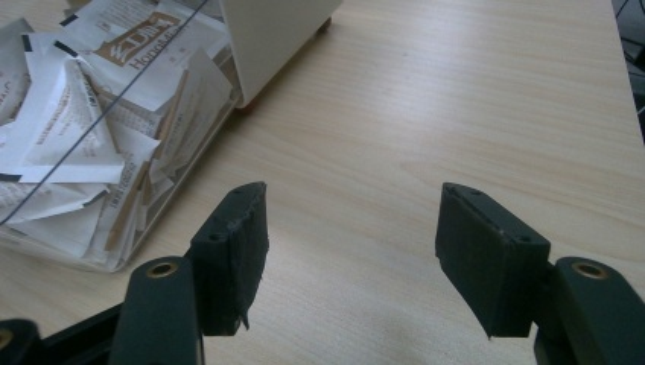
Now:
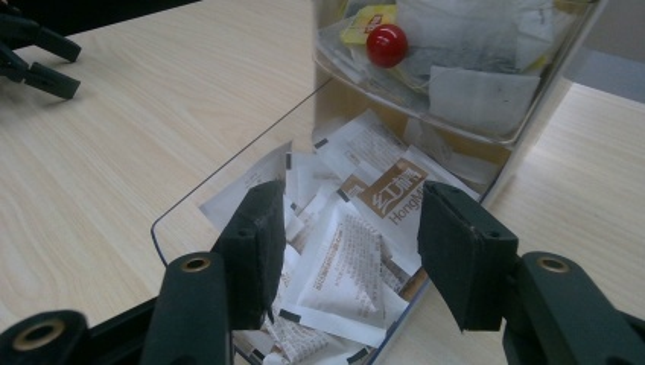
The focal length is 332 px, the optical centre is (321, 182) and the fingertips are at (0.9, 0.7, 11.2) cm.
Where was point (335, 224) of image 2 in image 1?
[64, 81]
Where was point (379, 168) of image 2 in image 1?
[129, 27]
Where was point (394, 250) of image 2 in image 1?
[136, 92]
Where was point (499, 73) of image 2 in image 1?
out of view
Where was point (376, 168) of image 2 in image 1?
[126, 27]
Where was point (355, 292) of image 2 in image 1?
[80, 135]
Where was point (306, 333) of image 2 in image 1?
[26, 189]
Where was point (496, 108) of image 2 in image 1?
out of view
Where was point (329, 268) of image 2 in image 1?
[55, 122]
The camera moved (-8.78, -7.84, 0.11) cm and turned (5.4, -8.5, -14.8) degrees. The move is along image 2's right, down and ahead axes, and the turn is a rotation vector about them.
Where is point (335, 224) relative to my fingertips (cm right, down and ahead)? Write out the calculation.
In image 1: (64, 81)
Lens distortion: small
With the camera's turn undone = (64, 81) rotated by (-5.4, 8.5, 14.8) degrees = (166, 73)
Shift in x = 166 - 335 = -169 px
Pixels from centre = 166 - 321 = -155 px
Depth = (focal length * move right - pixels from centre * move ahead) / shift = (332 * (-8.78) - (-155) * 0.11) / (-169) = (-2914.96 - (-17.05)) / (-169) = -2897.91 / (-169) = 17.1 cm
Right of the camera = (x - centre x) * depth / focal length = (335 - 321) * 17.1 / 332 = 0.7 cm
Down from the camera = (y - centre y) * depth / focal length = (224 - 182) * 17.1 / 332 = 2.2 cm
From the fingertips = (right, down, depth) - fingertips = (0.7, 2.2, 17.1) - (0.9, 0.7, 11.2) = (-0.2, 1.5, 5.9) cm
Would the fingertips close on that exact spot? no
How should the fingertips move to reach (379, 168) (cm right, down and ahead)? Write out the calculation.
In image 1: (129, 27)
Lens distortion: small
With the camera's turn undone = (129, 27) rotated by (-5.4, 8.5, 14.8) degrees = (232, 38)
Shift in x = 232 - 379 = -147 px
Pixels from centre = 232 - 321 = -89 px
Depth = (focal length * move right - pixels from centre * move ahead) / shift = (332 * (-8.78) - (-89) * 0.11) / (-147) = (-2914.96 - (-9.79)) / (-147) = -2905.17 / (-147) = 19.8 cm
Right of the camera = (x - centre x) * depth / focal length = (379 - 321) * 19.8 / 332 = 3.5 cm
Down from the camera = (y - centre y) * depth / focal length = (168 - 182) * 19.8 / 332 = -0.8 cm
From the fingertips = (right, down, depth) - fingertips = (3.5, -0.8, 19.8) - (0.9, 0.7, 11.2) = (2.6, -1.5, 8.6) cm
Would the fingertips close on that exact spot? no
